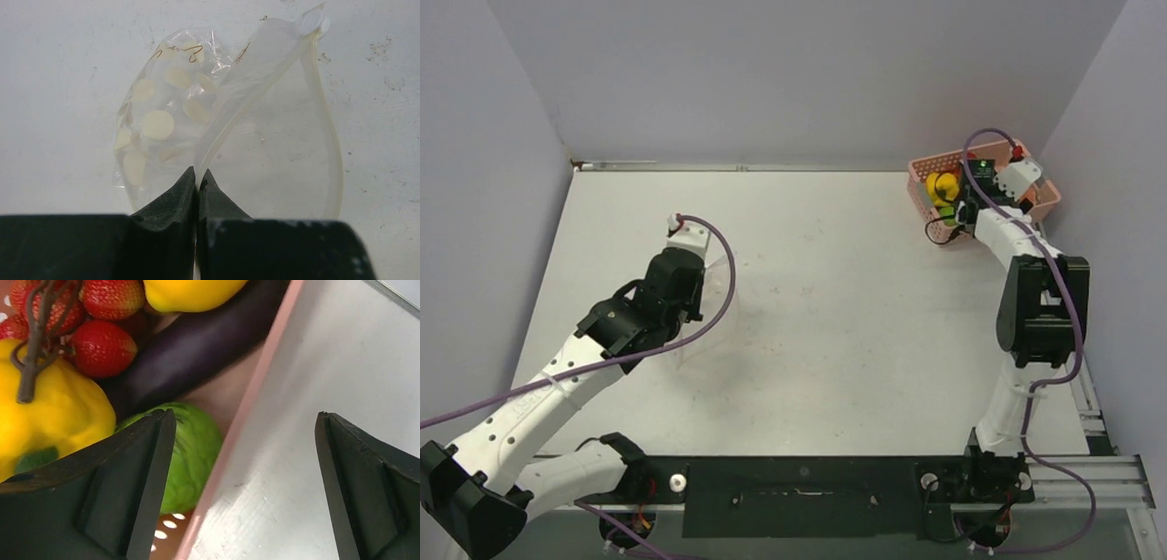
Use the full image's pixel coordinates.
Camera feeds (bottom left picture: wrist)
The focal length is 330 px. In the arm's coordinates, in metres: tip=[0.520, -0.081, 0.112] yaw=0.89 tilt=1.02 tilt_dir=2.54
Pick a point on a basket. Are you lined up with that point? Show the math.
Basket: pixel (288, 308)
Where the gripper would land if it went straight down: (250, 417)
Offset right in the image ≈ 0.021 m
Offset up in the image ≈ 0.057 m
Image right, in the arm's axes = (cos(yaw), sin(yaw)) = (cos(0.89), sin(0.89)) = (0.629, 0.777)
Image up, in the arm's axes = (-sin(yaw), cos(yaw)) = (-0.777, 0.629)
Move = offset right · image right + offset up · image up = 0.021 · (0.629, 0.777) + 0.057 · (-0.777, 0.629) = (-0.031, 0.052) m
Goal = tip + move = (0.520, -0.081) + (-0.031, 0.052) = (0.489, -0.029) m
Length of the move = √((-0.031)² + 0.052²) = 0.061 m
Lined up (within 0.02 m)? 0.061 ≥ 0.02, so no
